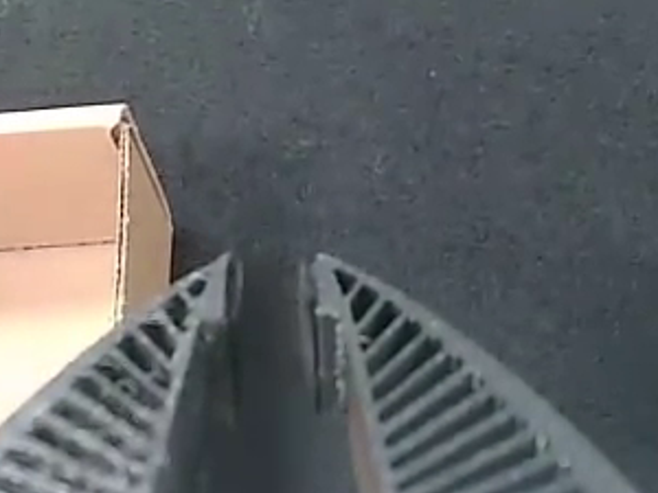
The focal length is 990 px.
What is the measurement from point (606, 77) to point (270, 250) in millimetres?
107

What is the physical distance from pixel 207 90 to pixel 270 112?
21 millimetres

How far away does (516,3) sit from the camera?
29.4cm

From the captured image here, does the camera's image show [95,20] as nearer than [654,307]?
No

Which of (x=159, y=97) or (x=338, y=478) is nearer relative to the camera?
(x=338, y=478)

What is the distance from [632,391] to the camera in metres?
0.234

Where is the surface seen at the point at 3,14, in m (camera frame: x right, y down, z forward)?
(-0.103, -0.074, 0.311)

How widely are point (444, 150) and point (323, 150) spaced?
1.31 inches

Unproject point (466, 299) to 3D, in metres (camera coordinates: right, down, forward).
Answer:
(0.034, 0.013, 0.249)

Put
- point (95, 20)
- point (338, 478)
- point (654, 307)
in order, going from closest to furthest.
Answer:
point (338, 478) → point (654, 307) → point (95, 20)

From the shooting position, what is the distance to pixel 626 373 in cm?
23.6

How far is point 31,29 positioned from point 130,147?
0.363 feet

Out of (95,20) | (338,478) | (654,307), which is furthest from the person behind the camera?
(95,20)

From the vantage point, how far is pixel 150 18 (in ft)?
0.998

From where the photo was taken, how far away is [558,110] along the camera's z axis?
27.3 cm

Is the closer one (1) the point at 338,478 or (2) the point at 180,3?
(1) the point at 338,478

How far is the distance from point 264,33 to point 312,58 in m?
0.018

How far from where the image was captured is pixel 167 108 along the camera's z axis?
11.29 inches

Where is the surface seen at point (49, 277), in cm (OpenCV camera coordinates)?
(-7.1, 0.8, 25.7)

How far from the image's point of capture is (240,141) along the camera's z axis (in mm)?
278

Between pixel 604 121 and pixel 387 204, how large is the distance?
6.5 cm

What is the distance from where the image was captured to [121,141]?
0.715ft

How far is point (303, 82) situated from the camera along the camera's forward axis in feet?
0.940
